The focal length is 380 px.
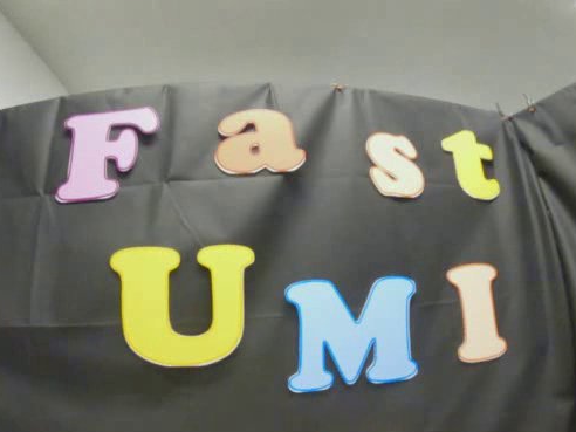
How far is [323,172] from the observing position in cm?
109.8

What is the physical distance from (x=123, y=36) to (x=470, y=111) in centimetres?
232.3

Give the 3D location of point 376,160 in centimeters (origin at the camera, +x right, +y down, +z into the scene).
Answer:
(27.6, -20.1, 113.6)

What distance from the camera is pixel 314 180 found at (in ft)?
3.553

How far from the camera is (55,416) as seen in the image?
0.681 metres

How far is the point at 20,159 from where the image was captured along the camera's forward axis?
95.7 cm

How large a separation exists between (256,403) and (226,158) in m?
0.771

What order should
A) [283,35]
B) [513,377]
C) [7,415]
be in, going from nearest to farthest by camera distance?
1. [7,415]
2. [513,377]
3. [283,35]

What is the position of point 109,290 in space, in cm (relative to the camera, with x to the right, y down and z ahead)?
(-45.0, 20.4, 84.8)

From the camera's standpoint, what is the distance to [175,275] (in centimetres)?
90.8

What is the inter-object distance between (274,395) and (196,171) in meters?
0.725

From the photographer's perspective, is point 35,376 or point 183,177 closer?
point 35,376

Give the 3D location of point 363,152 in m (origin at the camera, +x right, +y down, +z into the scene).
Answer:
(0.238, -0.229, 1.144)

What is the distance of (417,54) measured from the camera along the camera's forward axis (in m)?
2.492

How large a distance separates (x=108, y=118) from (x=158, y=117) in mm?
167

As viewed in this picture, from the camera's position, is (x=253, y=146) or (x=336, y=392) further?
(x=253, y=146)

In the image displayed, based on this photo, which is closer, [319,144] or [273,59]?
[319,144]

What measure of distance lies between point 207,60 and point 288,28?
2.278 ft

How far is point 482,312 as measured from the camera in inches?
38.60

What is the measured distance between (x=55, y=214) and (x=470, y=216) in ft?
4.091

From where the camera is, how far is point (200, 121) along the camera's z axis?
1.133m

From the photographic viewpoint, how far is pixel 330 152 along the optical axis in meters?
1.132

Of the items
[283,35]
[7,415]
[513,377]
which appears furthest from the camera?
[283,35]
